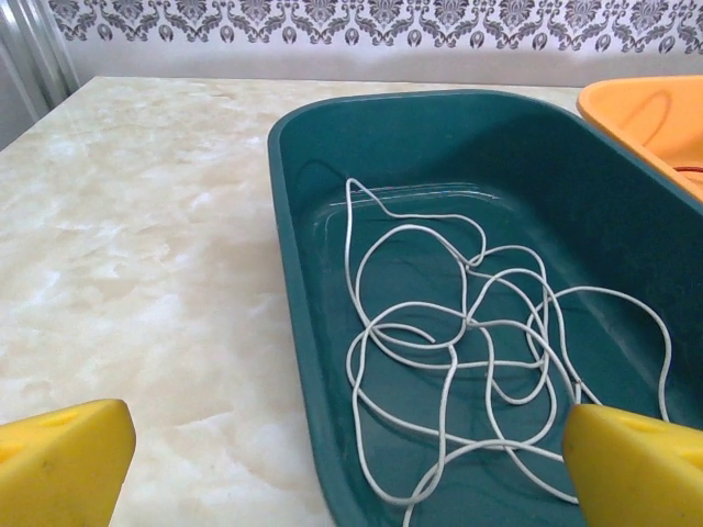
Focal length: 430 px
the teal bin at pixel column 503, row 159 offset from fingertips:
95 millimeters to the right / 15 millimeters up / 197 millimeters forward.
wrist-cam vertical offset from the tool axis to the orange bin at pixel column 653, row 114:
39 millimeters up.
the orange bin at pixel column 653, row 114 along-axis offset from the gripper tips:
230 millimeters.
